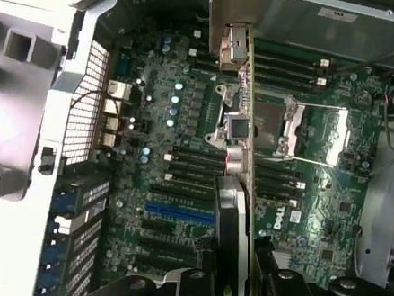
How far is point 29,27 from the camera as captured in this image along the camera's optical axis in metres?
0.41

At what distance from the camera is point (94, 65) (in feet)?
1.06

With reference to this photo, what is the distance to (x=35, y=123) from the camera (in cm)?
41.7

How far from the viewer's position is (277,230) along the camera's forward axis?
1.310 ft

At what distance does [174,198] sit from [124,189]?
57 millimetres

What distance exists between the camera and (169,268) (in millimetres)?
403

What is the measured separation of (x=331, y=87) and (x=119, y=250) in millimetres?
302

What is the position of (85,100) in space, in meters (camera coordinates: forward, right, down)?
(0.324, -0.100, -0.043)

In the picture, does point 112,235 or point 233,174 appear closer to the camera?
point 233,174

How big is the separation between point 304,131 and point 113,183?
0.22 meters

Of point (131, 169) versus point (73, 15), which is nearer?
point (73, 15)

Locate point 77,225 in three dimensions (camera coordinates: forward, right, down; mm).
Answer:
(312, -103, 67)

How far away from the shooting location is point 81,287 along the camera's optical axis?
36.9 centimetres

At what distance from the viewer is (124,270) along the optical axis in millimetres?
405

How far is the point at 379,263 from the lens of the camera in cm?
41.3

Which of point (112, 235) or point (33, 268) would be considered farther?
point (112, 235)
